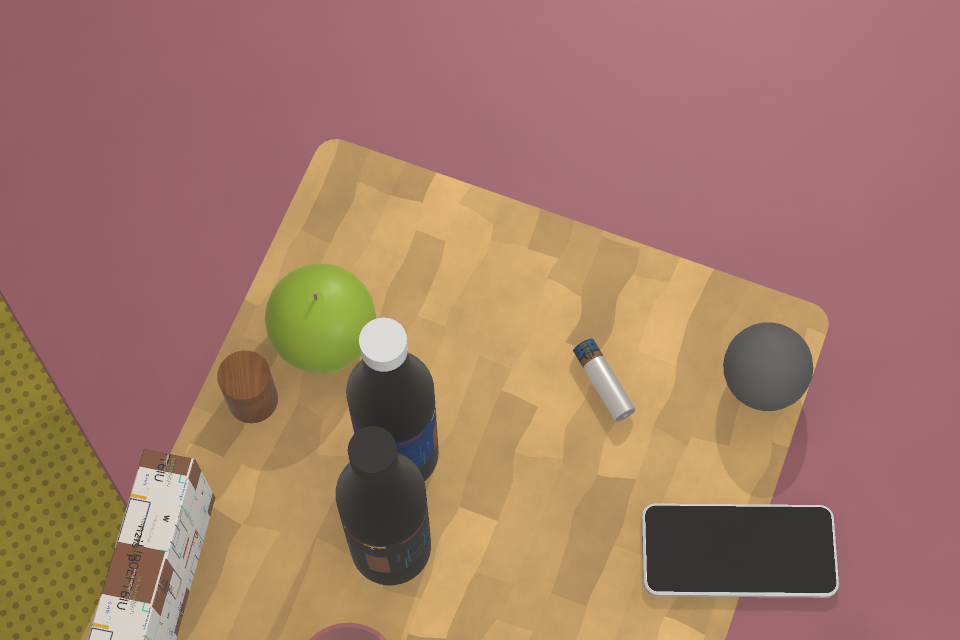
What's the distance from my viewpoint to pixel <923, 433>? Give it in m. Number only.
1.25
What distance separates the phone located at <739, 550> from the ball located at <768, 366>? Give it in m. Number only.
0.14
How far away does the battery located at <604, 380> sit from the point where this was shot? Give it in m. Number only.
1.24
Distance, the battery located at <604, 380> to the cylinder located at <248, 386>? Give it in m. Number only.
0.27
